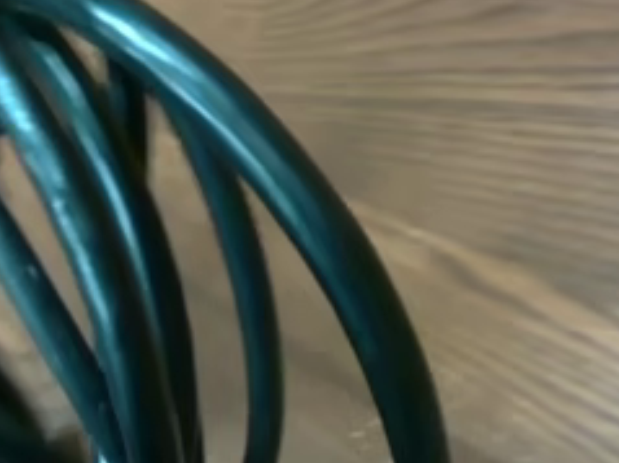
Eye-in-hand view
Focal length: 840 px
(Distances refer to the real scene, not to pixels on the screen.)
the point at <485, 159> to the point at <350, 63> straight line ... 11.2 centimetres
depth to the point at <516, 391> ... 33.8 centimetres
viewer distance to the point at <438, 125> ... 42.1 centimetres
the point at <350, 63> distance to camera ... 47.4 centimetres
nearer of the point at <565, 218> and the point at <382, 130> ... the point at <565, 218>
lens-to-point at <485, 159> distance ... 39.7 centimetres
